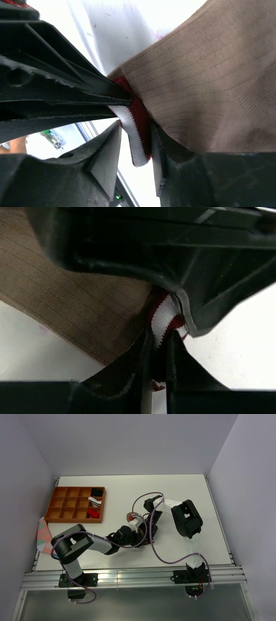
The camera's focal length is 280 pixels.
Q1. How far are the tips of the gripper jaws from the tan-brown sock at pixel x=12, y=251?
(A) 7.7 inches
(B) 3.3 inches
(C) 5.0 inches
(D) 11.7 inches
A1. B

